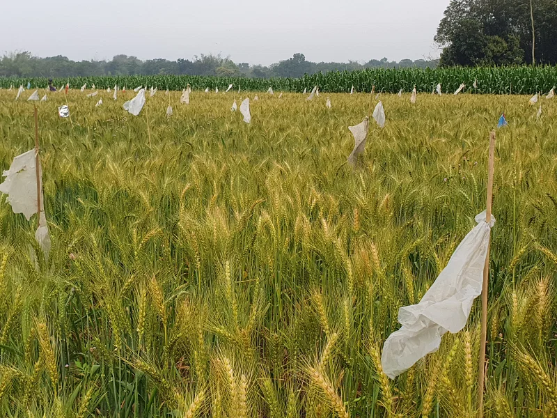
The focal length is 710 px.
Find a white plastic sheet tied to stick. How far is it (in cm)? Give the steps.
Position in the image: (439, 304)
Edges: (389, 376), (493, 219)
Size in pixels = sqrt((493 - 389)**2 + (376 - 219)**2) = 188 px
Real size ~ 46.7 cm
Depth = focal length * real size / size in pixels = 710 * 46.7 / 188 = 176.4 cm
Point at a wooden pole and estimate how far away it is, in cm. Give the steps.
Position in the image: (37, 161)
Edges: (35, 104), (39, 221)
Size in pixels = sqrt((39 - 35)**2 + (221 - 104)**2) = 117 px
Real size ~ 46.7 cm
Depth = focal length * real size / size in pixels = 710 * 46.7 / 117 = 283.4 cm
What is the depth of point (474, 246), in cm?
176.0
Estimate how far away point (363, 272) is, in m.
2.437
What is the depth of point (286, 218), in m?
3.080
